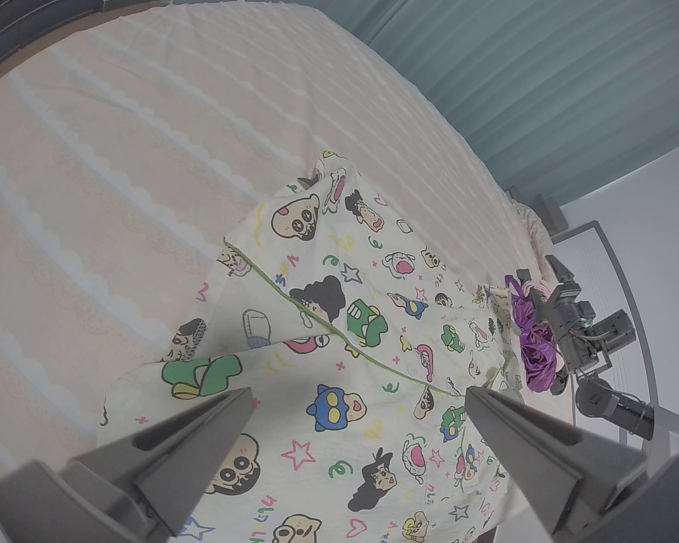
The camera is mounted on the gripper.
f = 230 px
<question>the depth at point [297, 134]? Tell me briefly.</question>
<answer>About 28.6 cm from the camera.</answer>
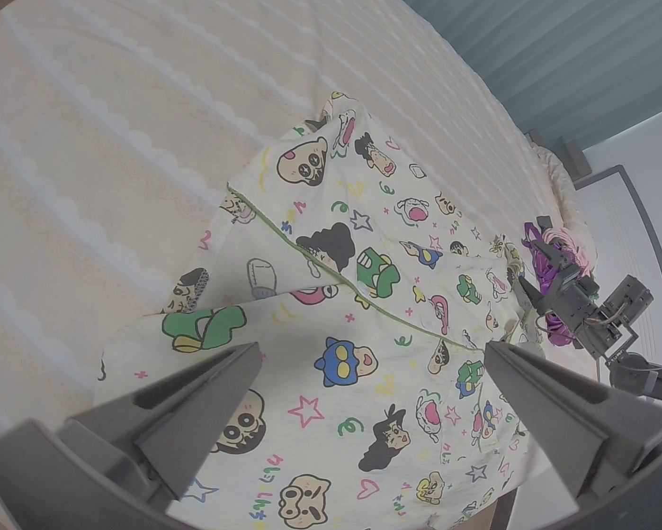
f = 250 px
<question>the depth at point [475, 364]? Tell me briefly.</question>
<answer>About 27.3 cm from the camera.</answer>
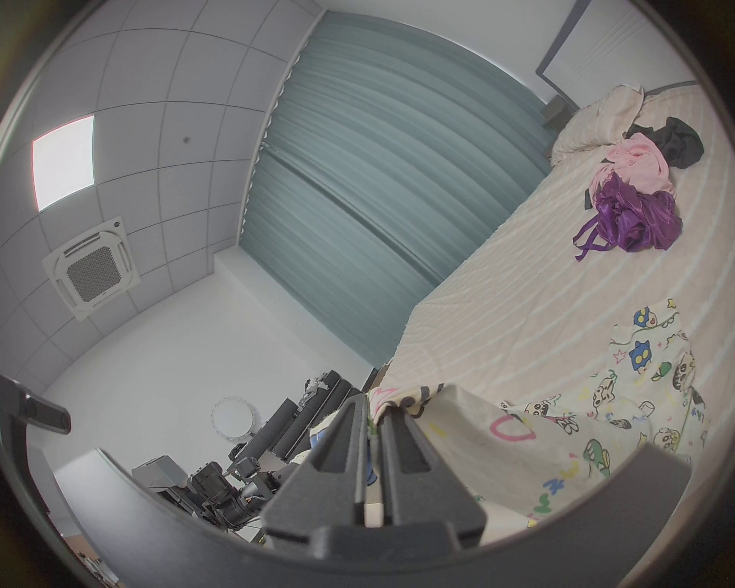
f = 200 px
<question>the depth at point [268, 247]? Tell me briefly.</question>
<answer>About 255.3 cm from the camera.</answer>
